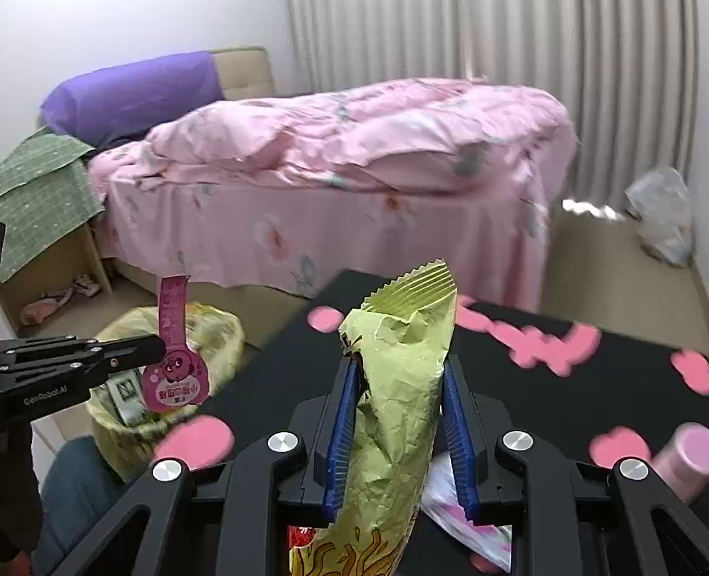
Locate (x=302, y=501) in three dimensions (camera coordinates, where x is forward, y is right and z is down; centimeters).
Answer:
(6.7, -1.1, 4.1)

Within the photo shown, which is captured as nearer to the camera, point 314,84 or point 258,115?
point 258,115

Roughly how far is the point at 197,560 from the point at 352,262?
0.692 m

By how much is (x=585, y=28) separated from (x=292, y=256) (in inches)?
79.11

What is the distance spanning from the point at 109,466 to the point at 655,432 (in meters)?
0.606

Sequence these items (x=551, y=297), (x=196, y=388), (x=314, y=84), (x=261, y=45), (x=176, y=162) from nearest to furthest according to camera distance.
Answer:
(x=196, y=388) < (x=176, y=162) < (x=551, y=297) < (x=261, y=45) < (x=314, y=84)

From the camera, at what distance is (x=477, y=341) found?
1.371 ft

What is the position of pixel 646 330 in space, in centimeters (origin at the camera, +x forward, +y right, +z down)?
(104.2, 98.5, 15.7)

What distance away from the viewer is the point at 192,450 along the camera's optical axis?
0.303m

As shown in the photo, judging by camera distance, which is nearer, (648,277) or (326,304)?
(326,304)

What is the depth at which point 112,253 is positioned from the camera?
1585 millimetres

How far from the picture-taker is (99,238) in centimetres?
158.6

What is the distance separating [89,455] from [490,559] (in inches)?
17.67

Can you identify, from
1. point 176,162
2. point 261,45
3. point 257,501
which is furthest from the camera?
point 261,45

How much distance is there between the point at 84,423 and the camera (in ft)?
3.193

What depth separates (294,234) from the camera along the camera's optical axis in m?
0.803

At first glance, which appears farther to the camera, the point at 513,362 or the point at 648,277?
the point at 648,277

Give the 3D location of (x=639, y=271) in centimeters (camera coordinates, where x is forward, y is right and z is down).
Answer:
(134.2, 122.0, -6.1)

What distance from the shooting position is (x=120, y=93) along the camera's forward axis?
62.50 inches

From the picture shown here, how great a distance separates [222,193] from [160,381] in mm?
751

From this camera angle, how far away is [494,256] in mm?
600

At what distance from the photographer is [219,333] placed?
0.470m

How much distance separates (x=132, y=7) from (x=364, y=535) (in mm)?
2590
